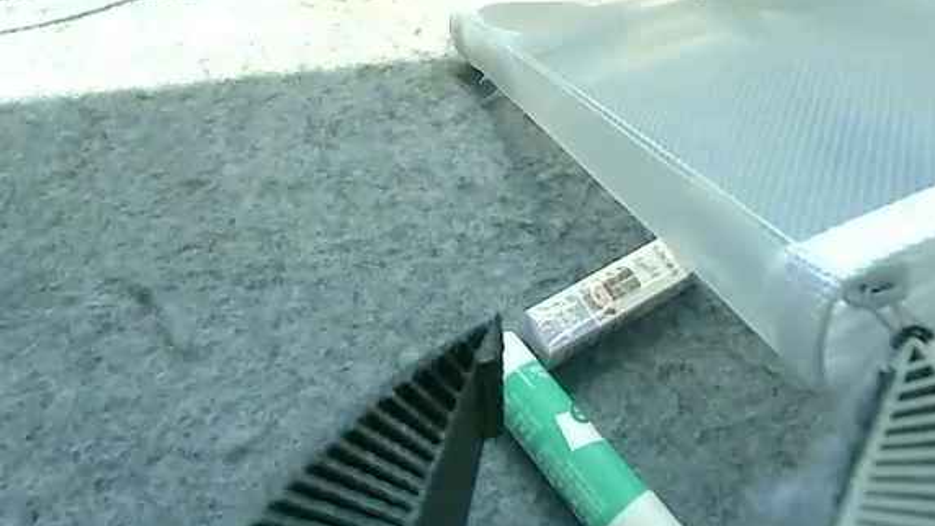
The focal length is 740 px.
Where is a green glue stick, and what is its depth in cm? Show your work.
Pixel: (589, 464)
Edges: (556, 491), (611, 445)
Size in pixels = sqrt((611 - 556)^2 + (491 - 445)^2) = 72 px
Real size ≈ 1.9 cm
Distance from the camera = focal length * real size / size in pixels = 740 * 1.9 / 72 = 19.5 cm
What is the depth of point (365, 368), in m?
0.228
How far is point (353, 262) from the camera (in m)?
0.250
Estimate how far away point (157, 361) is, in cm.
23.2
